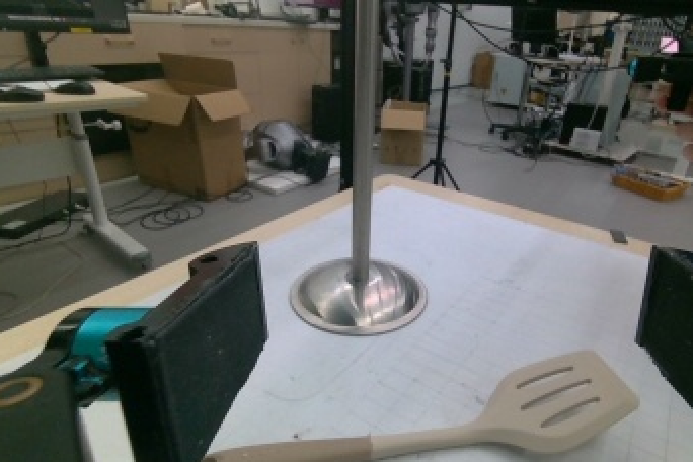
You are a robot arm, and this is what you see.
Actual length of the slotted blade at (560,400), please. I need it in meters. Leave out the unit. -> 0.102
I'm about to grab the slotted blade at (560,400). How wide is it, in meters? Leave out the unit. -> 0.070
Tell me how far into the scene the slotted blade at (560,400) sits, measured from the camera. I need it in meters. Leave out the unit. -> 0.320
